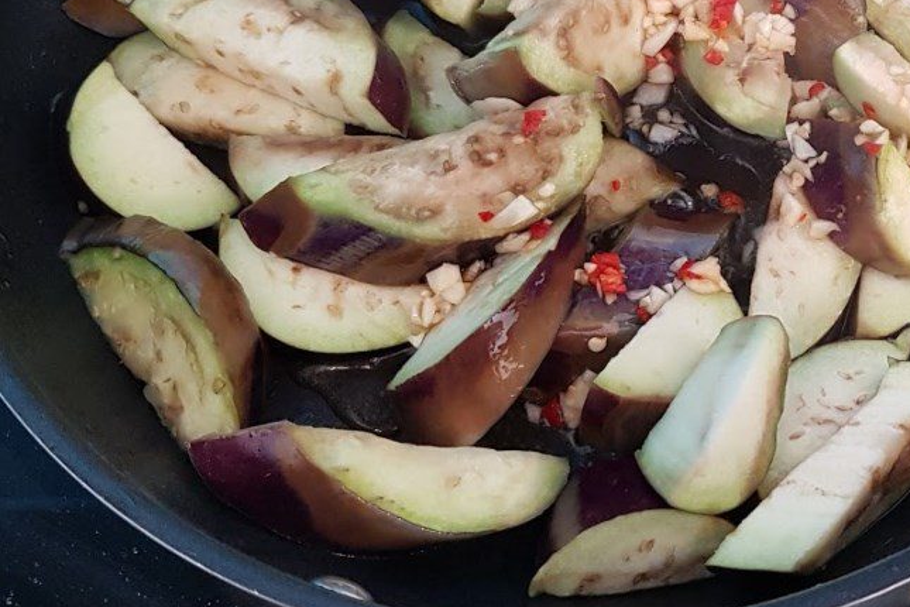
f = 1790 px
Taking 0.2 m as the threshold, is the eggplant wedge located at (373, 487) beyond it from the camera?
Yes.
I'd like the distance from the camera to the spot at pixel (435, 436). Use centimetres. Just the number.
40
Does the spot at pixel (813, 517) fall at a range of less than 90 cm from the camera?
Yes.
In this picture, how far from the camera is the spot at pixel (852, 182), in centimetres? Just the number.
42
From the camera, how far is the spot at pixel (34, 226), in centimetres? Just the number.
44
